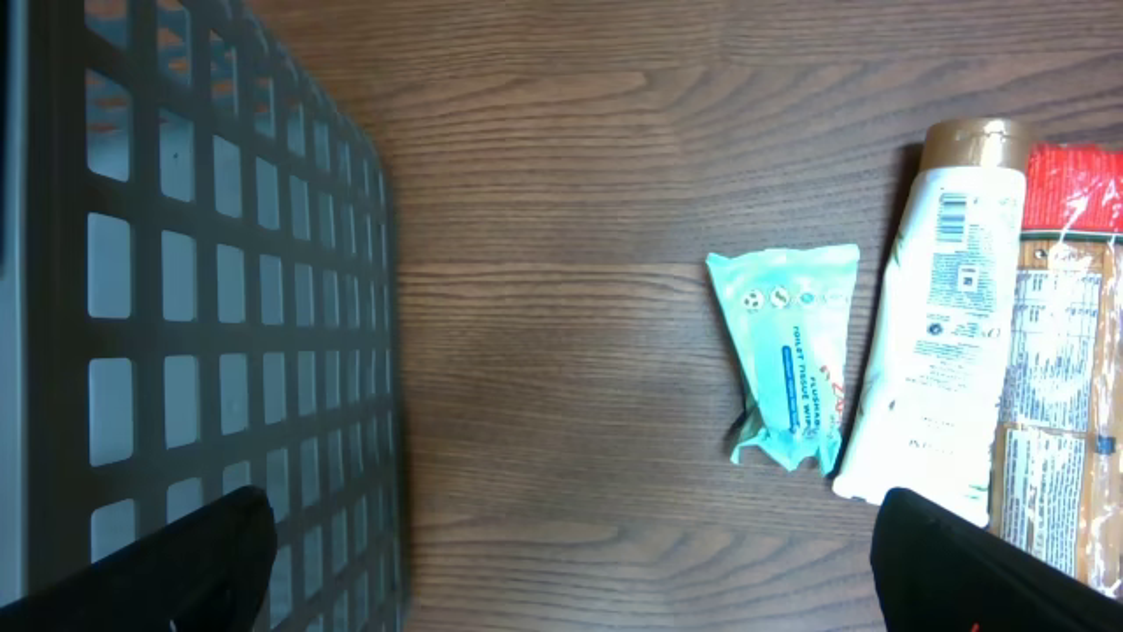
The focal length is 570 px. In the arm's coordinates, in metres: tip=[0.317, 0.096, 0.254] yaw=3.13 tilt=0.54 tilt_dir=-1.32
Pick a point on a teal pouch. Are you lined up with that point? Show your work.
Teal pouch: at (785, 288)
Where the gripper would land: (624, 398)
Offset right in the image ~ 0.090 m
Offset up in the image ~ 0.065 m
Image right, in the arm's axes = (cos(yaw), sin(yaw)) = (cos(3.13), sin(3.13)) = (-1.000, 0.012)
Image up, in the arm's axes = (-sin(yaw), cos(yaw)) = (-0.012, -1.000)
Move = offset right * image right + offset up * image up = 0.090 * (-1.000, 0.012) + 0.065 * (-0.012, -1.000) = (-0.091, -0.064) m
New position = tip + move = (0.317, 0.096) + (-0.091, -0.064) = (0.226, 0.032) m
Distance to move = sqrt((-0.091)**2 + (-0.064)**2) = 0.111 m
Lined up (within 0.02 m)? 0.111 >= 0.02, so no
